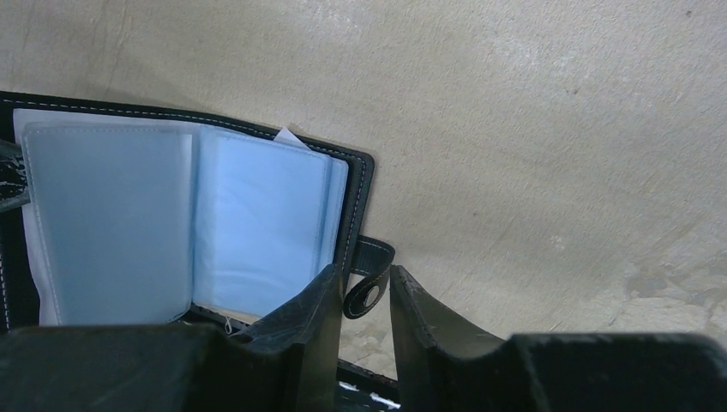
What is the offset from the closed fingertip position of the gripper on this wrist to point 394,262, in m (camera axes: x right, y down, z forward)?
(0.014, -0.001, 0.036)

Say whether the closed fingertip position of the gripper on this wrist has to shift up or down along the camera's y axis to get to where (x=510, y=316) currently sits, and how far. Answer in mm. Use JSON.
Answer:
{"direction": "down", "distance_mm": 26}

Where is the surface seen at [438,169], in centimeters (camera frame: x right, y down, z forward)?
(3.0, -1.8, 16.5)

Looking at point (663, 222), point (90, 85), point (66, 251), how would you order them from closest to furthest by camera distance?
point (66, 251), point (663, 222), point (90, 85)

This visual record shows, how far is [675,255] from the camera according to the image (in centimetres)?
16.0

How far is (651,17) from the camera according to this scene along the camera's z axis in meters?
0.13

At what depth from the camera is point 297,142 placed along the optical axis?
0.555 feet

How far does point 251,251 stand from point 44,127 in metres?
0.09

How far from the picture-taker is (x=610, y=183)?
15.4cm

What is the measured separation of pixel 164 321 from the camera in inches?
7.36

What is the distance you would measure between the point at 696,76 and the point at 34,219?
0.24m

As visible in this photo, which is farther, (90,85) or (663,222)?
(90,85)

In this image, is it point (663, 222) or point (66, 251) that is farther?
point (663, 222)

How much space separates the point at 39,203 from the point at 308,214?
97 mm

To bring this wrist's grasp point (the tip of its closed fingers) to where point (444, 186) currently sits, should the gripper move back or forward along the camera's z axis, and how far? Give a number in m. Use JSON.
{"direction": "forward", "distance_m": 0.019}

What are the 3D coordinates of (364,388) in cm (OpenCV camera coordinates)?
(-0.3, 10.3, 21.5)

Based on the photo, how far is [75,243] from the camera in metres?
0.14

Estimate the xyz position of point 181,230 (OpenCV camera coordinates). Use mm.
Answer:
(-91, 9, 178)

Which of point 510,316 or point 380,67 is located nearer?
point 380,67

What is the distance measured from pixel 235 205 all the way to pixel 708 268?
21.3 cm

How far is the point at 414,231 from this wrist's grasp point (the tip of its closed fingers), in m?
0.04

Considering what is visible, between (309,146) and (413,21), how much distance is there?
2.68 inches

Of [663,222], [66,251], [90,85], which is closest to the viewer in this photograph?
[66,251]

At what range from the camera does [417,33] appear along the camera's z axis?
0.15 m

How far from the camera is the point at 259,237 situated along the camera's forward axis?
0.18 meters

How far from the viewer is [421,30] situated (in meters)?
0.15
